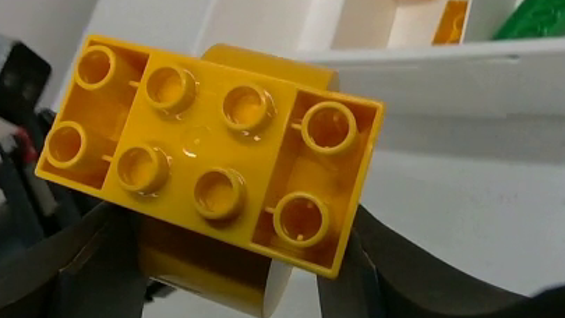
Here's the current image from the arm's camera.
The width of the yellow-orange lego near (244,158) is 31 millimeters.
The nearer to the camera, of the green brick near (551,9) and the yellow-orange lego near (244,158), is the yellow-orange lego.
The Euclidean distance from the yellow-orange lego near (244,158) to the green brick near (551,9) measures 279 millimeters.
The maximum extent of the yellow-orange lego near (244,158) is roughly 61 millimeters.
